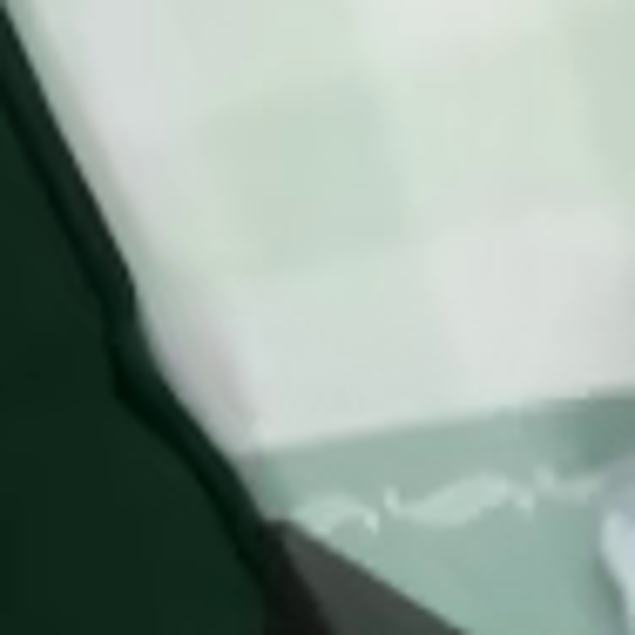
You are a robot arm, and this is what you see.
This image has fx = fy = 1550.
**Question:** Estimate the camera's range to point (449, 97). (Unit: centimeters)
**Answer:** 34

**Question:** Give me the depth of point (165, 489). (Unit: centimeters)
**Answer:** 38

**Question:** How far is point (260, 179) from point (97, 145) (centimeters)?
**Answer:** 4

**Question:** Please report the distance between the lens and point (97, 145). (Unit: centimeters)
**Answer:** 37

